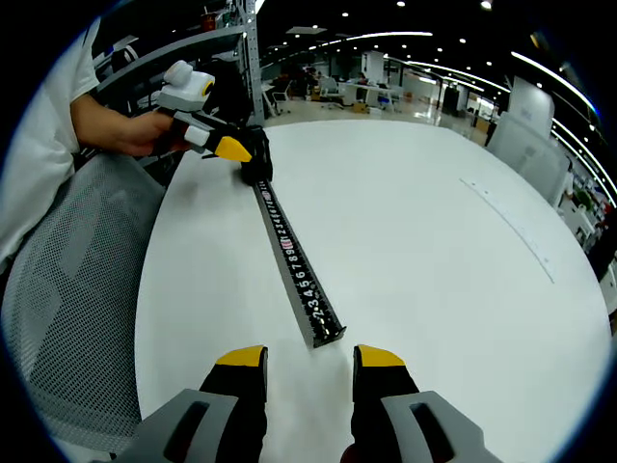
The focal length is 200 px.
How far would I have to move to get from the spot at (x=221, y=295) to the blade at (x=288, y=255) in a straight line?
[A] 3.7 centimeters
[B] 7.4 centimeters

[B] 7.4 centimeters

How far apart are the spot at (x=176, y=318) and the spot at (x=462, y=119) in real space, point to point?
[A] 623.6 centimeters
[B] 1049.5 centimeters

[A] 623.6 centimeters

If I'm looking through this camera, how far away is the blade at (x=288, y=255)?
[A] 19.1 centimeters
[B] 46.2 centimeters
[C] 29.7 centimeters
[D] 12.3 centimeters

[A] 19.1 centimeters

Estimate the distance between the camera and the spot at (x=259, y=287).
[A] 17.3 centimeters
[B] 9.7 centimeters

[A] 17.3 centimeters

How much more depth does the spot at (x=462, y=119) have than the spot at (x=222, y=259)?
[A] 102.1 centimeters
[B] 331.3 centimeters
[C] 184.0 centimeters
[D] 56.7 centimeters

[B] 331.3 centimeters

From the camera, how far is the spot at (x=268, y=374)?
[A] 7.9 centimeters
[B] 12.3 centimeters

[B] 12.3 centimeters

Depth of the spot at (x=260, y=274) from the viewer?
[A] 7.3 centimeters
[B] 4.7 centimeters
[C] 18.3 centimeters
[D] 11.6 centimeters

[C] 18.3 centimeters

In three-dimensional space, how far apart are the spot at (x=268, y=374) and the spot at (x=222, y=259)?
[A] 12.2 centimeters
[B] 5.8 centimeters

[A] 12.2 centimeters

